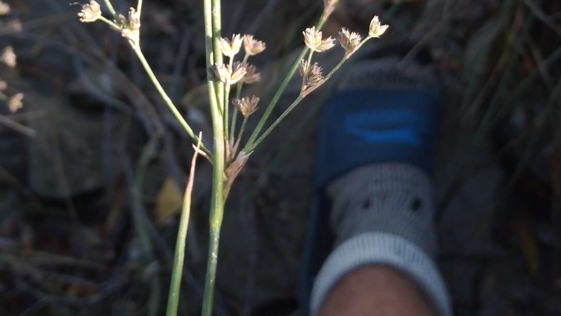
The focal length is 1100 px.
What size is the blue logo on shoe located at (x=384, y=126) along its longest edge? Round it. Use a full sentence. Judging from the image, the blue logo on shoe located at (x=384, y=126) is about 6 cm long.
